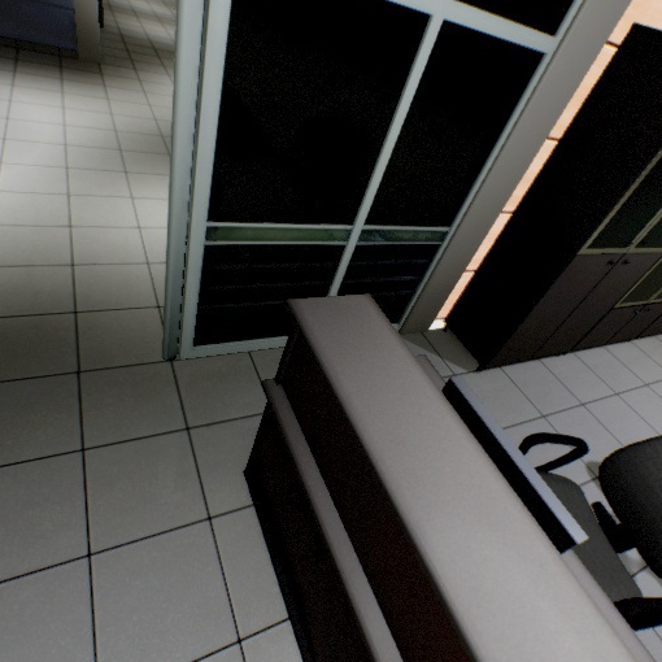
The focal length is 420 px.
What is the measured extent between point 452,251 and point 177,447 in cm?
214

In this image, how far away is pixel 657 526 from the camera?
168cm

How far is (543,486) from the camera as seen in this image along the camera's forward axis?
1119 mm

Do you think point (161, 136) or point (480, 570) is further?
point (161, 136)

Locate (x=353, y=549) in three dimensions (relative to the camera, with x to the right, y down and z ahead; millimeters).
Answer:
(66, 662, 1274)

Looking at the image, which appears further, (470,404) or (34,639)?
(34,639)

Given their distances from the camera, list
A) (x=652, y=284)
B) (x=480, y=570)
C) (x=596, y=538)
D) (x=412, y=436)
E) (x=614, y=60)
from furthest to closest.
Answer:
(x=652, y=284)
(x=614, y=60)
(x=596, y=538)
(x=412, y=436)
(x=480, y=570)

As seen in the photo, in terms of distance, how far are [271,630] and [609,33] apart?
3.24 metres

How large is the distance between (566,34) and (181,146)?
1943 millimetres

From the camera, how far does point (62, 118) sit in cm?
442

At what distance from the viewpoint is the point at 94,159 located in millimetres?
3993

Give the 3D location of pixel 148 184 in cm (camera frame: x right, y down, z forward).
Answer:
(-178, -142, 394)

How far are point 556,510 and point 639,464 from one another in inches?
39.4

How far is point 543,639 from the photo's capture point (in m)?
0.84

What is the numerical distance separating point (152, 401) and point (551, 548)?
6.55 ft

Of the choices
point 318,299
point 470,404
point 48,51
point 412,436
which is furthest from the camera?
point 48,51

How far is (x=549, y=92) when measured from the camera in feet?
7.43

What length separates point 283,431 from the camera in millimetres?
1498

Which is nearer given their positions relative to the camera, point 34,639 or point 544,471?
point 34,639

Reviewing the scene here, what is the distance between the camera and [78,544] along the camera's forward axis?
1716mm

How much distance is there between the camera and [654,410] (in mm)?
3677

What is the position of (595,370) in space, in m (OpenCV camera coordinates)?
(2.38, 0.35, 3.86)

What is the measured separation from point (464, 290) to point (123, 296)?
8.31ft
